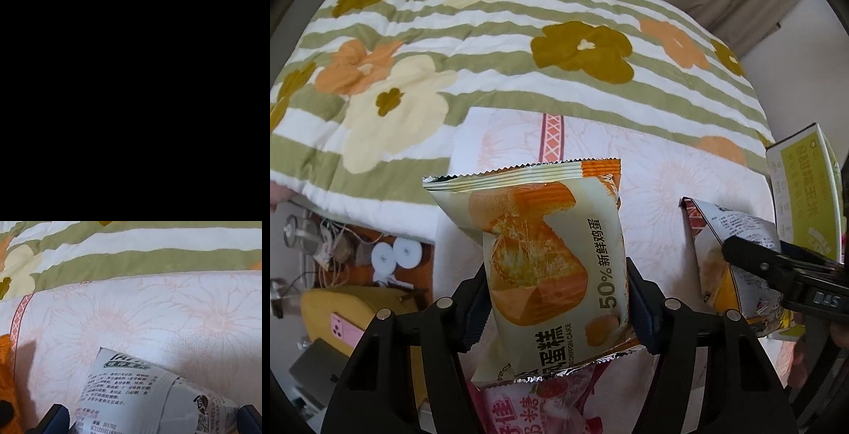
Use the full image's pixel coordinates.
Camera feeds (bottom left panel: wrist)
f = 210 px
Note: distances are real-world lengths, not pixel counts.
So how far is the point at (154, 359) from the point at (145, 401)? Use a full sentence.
The segment joining the point at (154, 359) and the point at (145, 401) has a length of 6.1 cm.
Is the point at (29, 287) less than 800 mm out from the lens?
yes
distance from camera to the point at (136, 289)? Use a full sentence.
The point at (136, 289) sits 16.5 cm from the camera.
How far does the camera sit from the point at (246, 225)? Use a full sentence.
The point at (246, 225) sits 33.2 cm from the camera.
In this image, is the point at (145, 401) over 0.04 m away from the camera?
yes
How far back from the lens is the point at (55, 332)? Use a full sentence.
The point at (55, 332) appears at a camera distance of 18.4 cm.
